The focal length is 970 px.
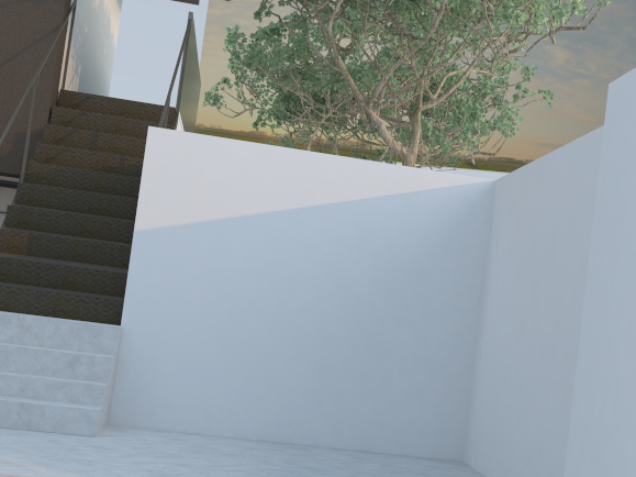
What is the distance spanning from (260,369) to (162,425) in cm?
84

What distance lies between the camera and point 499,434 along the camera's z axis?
659 centimetres

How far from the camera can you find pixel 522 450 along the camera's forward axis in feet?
19.8

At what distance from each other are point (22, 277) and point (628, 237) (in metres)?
5.11

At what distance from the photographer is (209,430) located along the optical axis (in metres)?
7.33

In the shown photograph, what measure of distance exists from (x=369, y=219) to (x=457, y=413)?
1.68 metres

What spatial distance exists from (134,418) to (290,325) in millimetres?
1338

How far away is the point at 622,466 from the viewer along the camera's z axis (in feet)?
12.6

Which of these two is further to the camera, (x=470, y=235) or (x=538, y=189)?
(x=470, y=235)

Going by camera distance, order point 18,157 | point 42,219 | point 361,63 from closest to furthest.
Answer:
1. point 42,219
2. point 18,157
3. point 361,63

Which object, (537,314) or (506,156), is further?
(506,156)

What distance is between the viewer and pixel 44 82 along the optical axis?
31.3ft

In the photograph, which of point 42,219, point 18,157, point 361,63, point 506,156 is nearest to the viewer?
point 42,219

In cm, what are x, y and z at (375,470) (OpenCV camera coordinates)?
(38, 155, 640)

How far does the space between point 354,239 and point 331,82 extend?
3.65m

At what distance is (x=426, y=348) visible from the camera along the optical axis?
7532mm

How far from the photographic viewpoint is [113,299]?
775 cm

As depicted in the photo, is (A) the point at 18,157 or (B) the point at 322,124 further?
(B) the point at 322,124

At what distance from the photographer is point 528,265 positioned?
648 centimetres

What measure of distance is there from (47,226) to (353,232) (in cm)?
260

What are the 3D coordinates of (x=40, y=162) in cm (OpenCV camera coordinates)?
(-249, -68, 902)

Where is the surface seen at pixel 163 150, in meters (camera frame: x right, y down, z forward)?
(-1.16, -0.66, 7.47)

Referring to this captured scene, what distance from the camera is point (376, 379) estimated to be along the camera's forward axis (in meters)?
7.48
